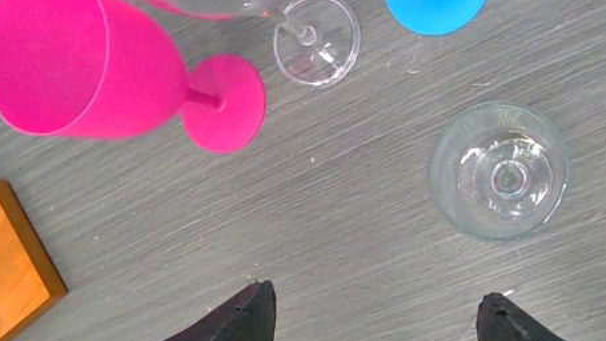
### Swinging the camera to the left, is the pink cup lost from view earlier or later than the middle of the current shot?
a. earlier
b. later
b. later

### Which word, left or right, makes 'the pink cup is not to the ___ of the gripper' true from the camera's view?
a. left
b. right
b. right

